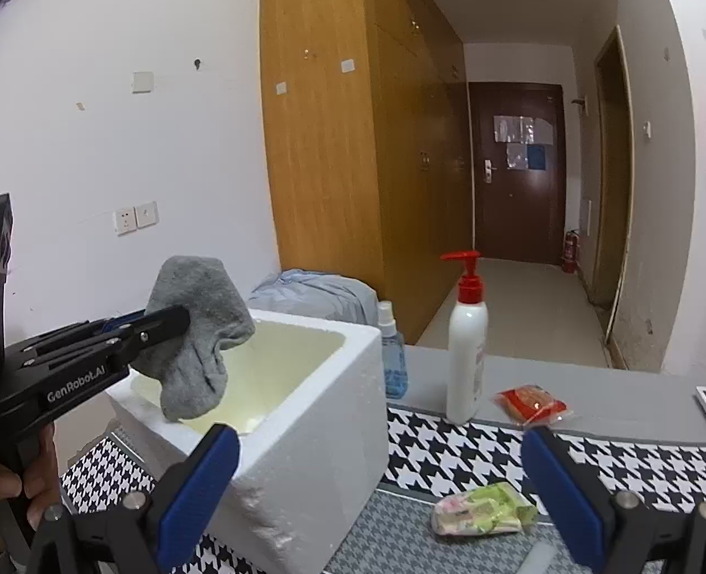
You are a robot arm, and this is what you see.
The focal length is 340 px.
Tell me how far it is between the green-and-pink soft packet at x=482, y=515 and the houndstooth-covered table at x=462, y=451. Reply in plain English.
That's roughly 4.1 inches.

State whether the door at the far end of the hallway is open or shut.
Shut

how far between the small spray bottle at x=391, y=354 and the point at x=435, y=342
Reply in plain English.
Best guess: 66.4 inches.

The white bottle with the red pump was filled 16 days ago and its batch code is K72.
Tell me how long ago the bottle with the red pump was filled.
16 days ago

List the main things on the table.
White foam box, white pump bottle, small clear bottle with blue liquid, red-orange packet, green and pink packet

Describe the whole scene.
A gripper holds a grey cloth item over a white foam box on a table with a houndstooth pattern. Bottles and small packets sit nearby on the table. Behind it, a tall wooden cupboard stands beside a hallway leading to a dark brown door.

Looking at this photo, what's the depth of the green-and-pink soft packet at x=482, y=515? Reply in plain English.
About 8.5 inches from the camera.

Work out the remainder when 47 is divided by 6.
5

